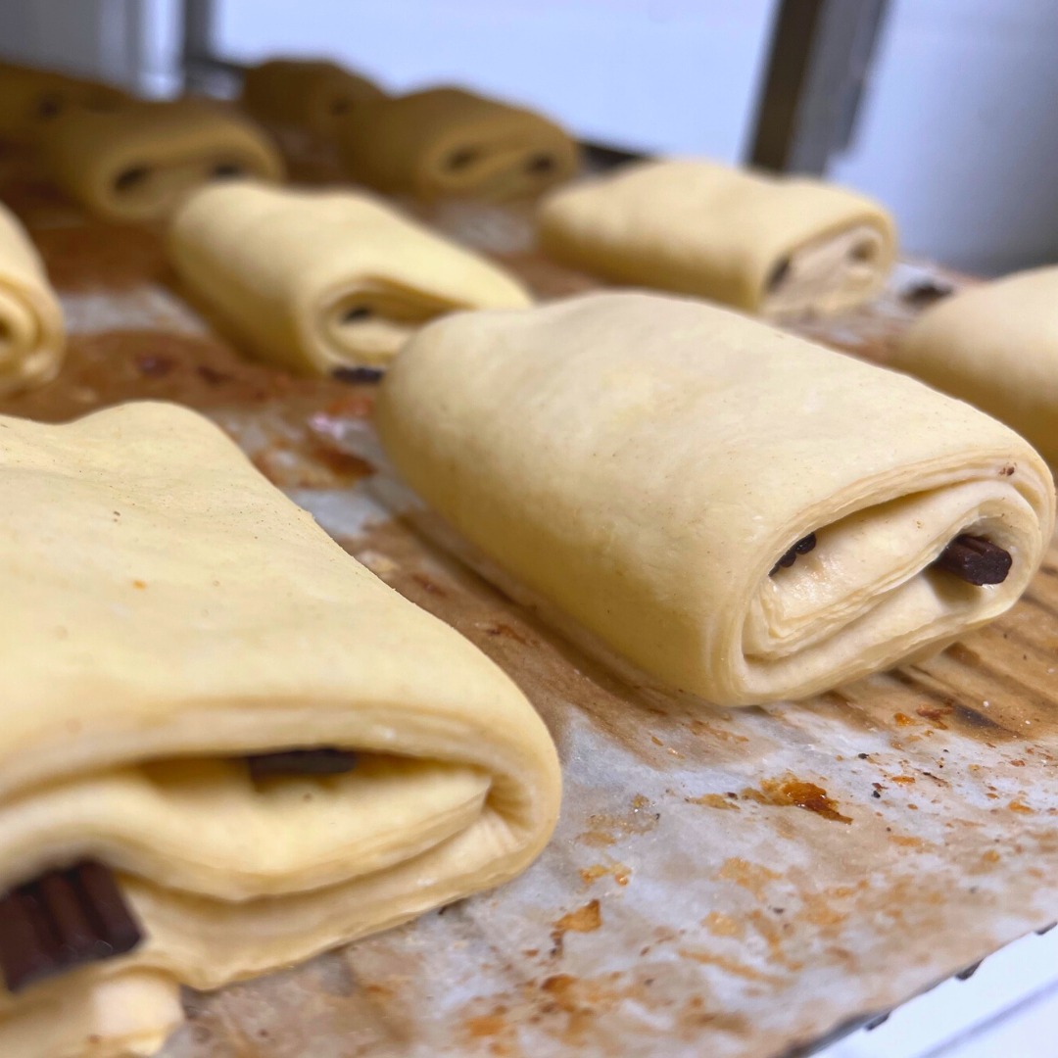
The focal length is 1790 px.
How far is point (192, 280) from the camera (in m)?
0.431
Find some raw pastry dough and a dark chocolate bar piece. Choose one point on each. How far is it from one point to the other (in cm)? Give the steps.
Raw pastry dough: at (324, 274), depth ≈ 38.5 cm
Dark chocolate bar piece: at (302, 762), depth ≈ 22.7 cm
Difference in the image plane ≈ 8.6 cm
Depth difference = 38.5 − 22.7 = 15.8 cm
Distance = √(difference in the image plane² + depth difference²) = √(8.6² + 15.8²) = 18.0 cm
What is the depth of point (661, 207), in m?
0.469
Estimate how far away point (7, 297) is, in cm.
35.5
